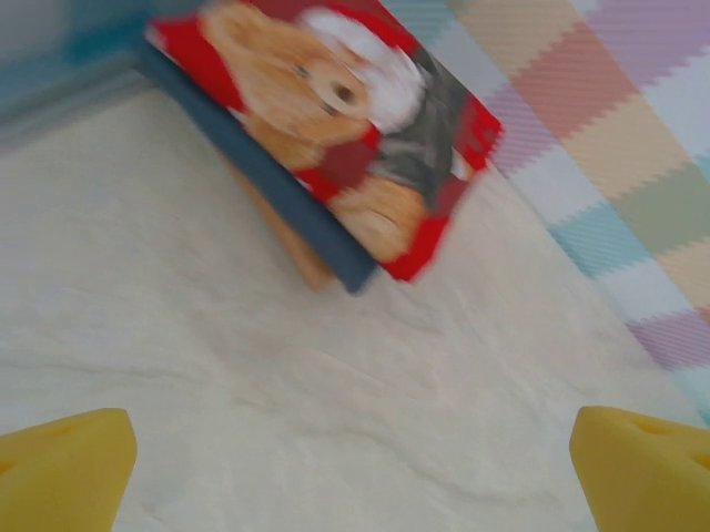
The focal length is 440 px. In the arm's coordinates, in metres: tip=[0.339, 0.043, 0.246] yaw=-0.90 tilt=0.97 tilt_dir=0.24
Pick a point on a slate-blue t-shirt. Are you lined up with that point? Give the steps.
Slate-blue t-shirt: at (283, 188)
Where the gripper would land if it went straight down: (161, 442)
Gap right in the picture ≈ 0.041 m
Gap up in the picture ≈ 0.158 m
Picture right, in the arm's axes = (cos(yaw), sin(yaw)) = (cos(-0.90), sin(-0.90)) = (0.622, -0.783)
Picture up, in the arm's axes = (-sin(yaw), cos(yaw)) = (0.783, 0.622)
Move = gap right * picture right + gap up * picture up = 0.041 * (0.622, -0.783) + 0.158 * (0.783, 0.622) = (0.149, 0.066) m
Target = tip + move = (0.339, 0.043) + (0.149, 0.066) = (0.488, 0.109) m
Length of the move = sqrt(0.149^2 + 0.066^2) = 0.163 m
Lined up (within 0.02 m)? 0.163 >= 0.02, so no
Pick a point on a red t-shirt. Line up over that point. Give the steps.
Red t-shirt: at (334, 123)
Where the gripper would land if it went straight down: (161, 442)
Gap right in the picture ≈ 0.062 m
Gap up in the picture ≈ 0.199 m
Picture right, in the arm's axes = (cos(yaw), sin(yaw)) = (cos(-0.90), sin(-0.90)) = (0.622, -0.783)
Picture up, in the arm's axes = (-sin(yaw), cos(yaw)) = (0.783, 0.622)
Move = gap right * picture right + gap up * picture up = 0.062 * (0.622, -0.783) + 0.199 * (0.783, 0.622) = (0.194, 0.075) m
Target = tip + move = (0.339, 0.043) + (0.194, 0.075) = (0.533, 0.118) m
Length of the move = sqrt(0.194^2 + 0.075^2) = 0.208 m
Lined up before moving (within 0.02 m)? 0.208 >= 0.02, so no
